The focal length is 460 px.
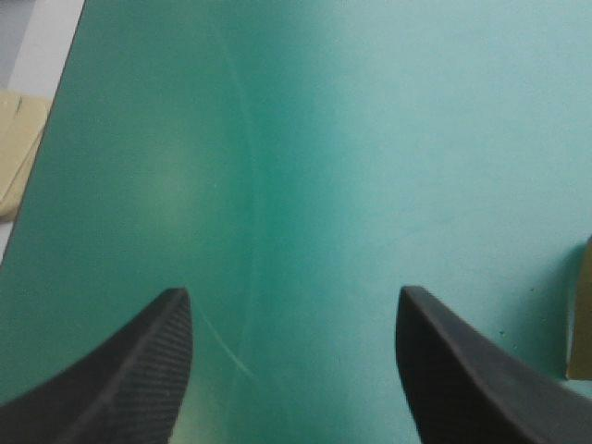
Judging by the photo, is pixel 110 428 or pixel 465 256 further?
pixel 465 256

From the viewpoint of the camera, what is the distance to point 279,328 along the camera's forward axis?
318 mm

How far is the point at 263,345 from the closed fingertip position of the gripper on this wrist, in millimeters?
206

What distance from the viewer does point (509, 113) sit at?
383mm

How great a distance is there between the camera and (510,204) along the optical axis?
1.134 feet

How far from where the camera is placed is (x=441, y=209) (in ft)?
1.145

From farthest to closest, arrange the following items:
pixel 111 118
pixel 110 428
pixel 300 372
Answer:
pixel 111 118 → pixel 300 372 → pixel 110 428

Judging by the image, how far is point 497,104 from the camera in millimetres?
388

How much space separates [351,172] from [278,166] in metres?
0.060

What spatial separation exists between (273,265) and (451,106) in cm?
20.4

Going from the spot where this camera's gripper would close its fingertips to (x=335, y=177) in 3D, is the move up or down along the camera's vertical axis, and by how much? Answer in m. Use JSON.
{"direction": "up", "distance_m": 0.049}

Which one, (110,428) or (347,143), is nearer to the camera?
(110,428)

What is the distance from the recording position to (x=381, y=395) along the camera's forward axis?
293mm

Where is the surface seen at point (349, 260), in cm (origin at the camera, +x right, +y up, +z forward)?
(4.2, -4.5, 33.6)

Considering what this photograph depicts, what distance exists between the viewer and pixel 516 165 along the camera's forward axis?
36.1 centimetres

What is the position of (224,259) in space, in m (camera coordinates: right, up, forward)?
(-0.051, -0.046, 0.345)

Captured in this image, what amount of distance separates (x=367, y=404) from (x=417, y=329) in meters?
0.216

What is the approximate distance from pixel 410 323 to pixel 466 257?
0.801 feet

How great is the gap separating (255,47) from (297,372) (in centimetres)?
29.9

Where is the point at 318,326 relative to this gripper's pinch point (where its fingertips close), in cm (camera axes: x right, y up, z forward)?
(1.7, -5.6, 19.6)

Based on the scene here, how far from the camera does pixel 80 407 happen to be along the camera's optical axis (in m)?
0.067

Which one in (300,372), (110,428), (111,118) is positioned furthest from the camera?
(111,118)

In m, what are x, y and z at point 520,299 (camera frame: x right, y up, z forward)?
(0.155, -0.068, 0.314)

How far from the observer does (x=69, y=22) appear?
1.582ft

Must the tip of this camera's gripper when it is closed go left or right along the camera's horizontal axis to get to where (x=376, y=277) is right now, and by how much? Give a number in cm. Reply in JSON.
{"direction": "right", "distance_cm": 5.9}

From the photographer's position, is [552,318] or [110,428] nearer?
[110,428]
